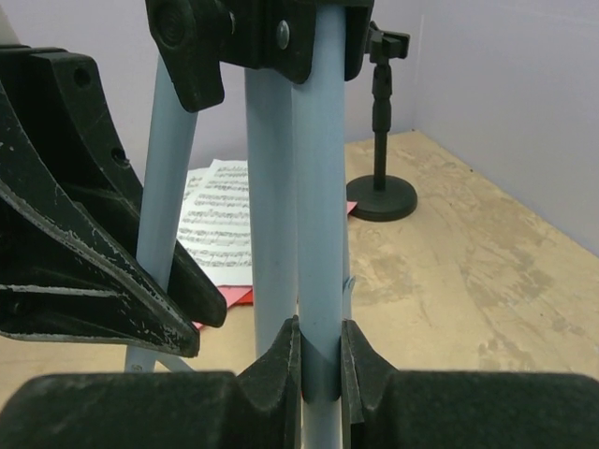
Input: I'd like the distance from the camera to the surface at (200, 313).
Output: Maybe 17.5 cm.
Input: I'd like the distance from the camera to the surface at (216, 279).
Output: Maybe 47.5 cm.
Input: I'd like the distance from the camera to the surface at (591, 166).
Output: Maybe 44.3 cm.
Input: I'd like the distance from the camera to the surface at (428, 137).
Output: Maybe 75.6 cm.
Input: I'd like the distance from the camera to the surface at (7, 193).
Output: Maybe 13.6 cm.
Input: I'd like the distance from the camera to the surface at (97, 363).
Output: Maybe 40.0 cm.
